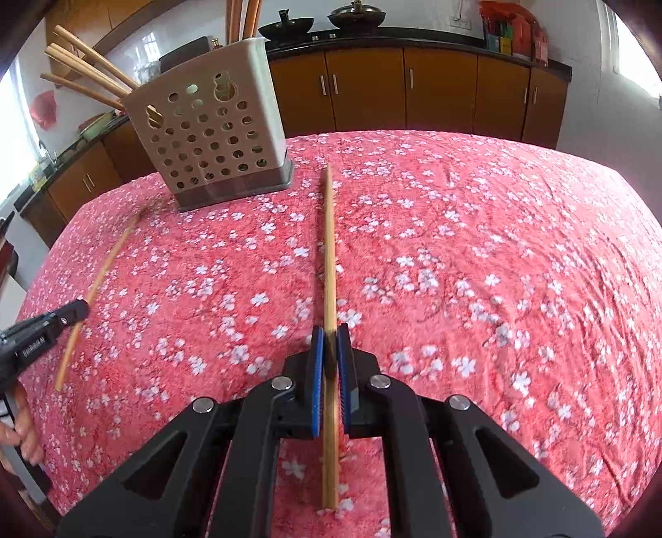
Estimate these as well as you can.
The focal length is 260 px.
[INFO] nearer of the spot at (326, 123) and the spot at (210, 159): spot at (210, 159)
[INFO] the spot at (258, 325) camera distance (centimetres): 14.1
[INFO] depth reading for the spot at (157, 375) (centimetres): 12.4
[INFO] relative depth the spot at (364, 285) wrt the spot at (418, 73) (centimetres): -77.9
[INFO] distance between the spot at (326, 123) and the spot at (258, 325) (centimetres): 130.1
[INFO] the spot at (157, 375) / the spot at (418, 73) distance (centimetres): 141.6
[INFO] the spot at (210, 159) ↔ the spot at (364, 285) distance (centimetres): 17.4
